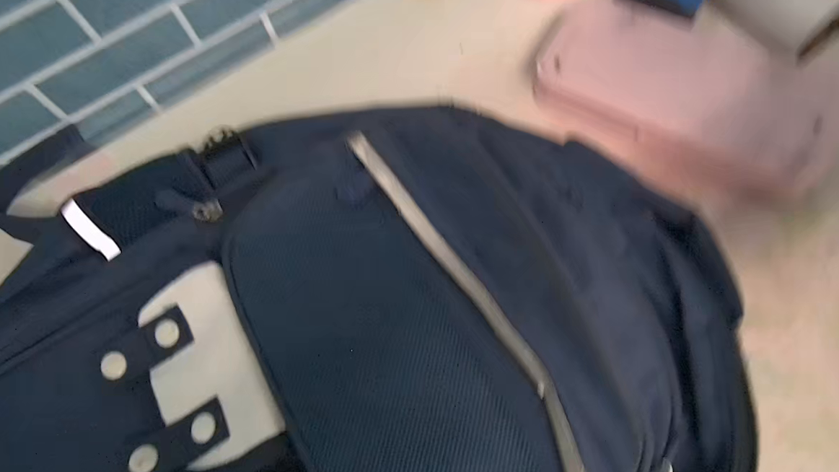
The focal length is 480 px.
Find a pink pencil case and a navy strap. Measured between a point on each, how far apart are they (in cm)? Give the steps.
Pink pencil case: at (704, 111), depth ≈ 33.2 cm
Navy strap: at (64, 147), depth ≈ 42.5 cm
Gap in the image plane ≈ 51.3 cm
Depth gap = 42.5 - 33.2 = 9.3 cm
Straight-line distance = √(gap in the image plane² + depth gap²) = √(51.3² + 9.3²) = 52.1 cm
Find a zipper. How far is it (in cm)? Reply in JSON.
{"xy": [574, 469], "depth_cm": 22.6}
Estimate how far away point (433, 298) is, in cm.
26.9
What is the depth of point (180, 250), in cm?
30.5
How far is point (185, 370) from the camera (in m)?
0.282
